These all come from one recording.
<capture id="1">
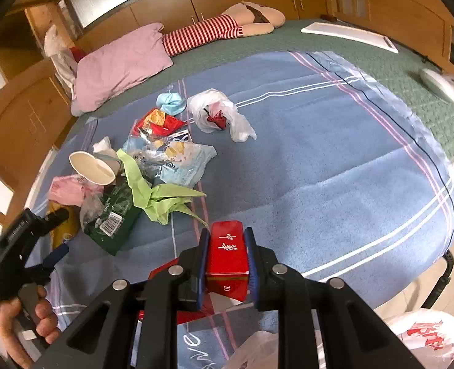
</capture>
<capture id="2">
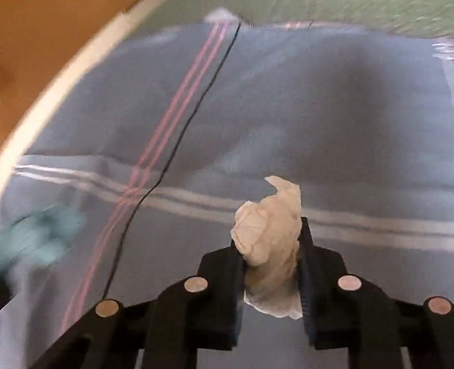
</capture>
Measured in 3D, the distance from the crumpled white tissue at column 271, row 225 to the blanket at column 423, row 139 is 18.9 cm.
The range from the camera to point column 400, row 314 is 6.9 cm.
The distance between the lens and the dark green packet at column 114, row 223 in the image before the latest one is 20.0 cm.
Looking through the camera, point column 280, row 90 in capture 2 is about 30.2 cm away.
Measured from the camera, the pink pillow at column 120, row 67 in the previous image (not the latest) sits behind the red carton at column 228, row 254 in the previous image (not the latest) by 53.7 cm.
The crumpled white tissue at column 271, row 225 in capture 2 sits 11.7 cm from the camera.
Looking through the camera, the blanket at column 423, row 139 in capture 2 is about 21.6 cm away.
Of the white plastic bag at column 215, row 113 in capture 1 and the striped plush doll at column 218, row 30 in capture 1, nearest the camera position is the white plastic bag.
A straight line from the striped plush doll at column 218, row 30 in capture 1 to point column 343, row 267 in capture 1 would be 106.5 cm long.
